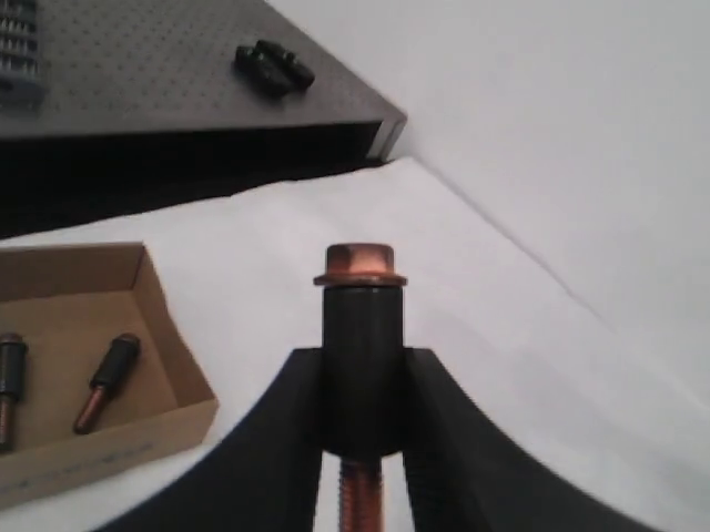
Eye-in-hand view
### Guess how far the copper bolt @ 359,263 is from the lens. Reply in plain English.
Approximately 11.2 cm.

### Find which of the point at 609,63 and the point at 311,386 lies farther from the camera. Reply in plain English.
I'd go with the point at 609,63.

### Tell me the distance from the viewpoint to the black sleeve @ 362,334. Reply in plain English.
Roughly 10.7 cm from the viewpoint.

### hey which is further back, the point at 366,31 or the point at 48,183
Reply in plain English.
The point at 366,31 sits farther back.

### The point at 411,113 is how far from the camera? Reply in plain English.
It's 83.6 cm away.

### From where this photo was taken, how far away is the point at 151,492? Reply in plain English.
Approximately 32.8 cm.

